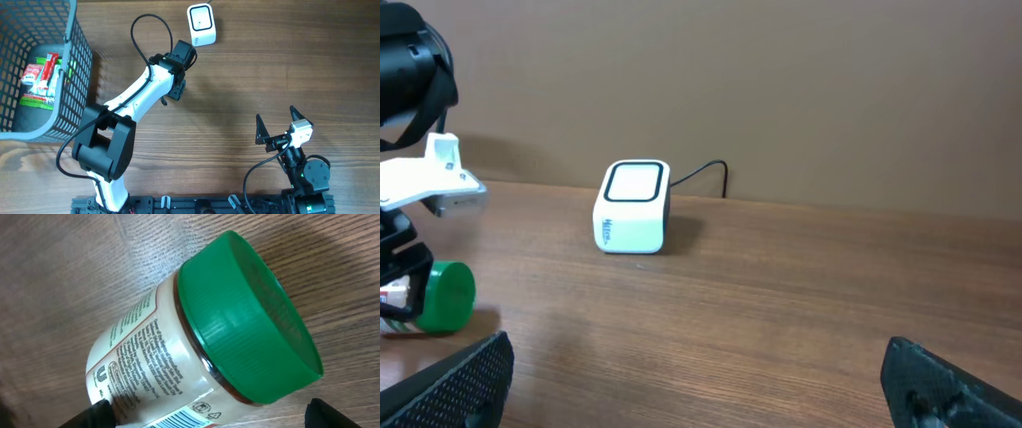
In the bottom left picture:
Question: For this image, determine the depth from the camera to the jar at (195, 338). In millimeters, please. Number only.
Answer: 78

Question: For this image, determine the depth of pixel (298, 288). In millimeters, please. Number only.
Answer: 126

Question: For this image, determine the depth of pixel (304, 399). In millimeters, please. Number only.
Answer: 138

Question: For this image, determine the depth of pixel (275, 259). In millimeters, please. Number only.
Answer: 127

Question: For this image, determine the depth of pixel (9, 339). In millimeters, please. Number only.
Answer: 233

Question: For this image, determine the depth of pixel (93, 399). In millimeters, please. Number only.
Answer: 104

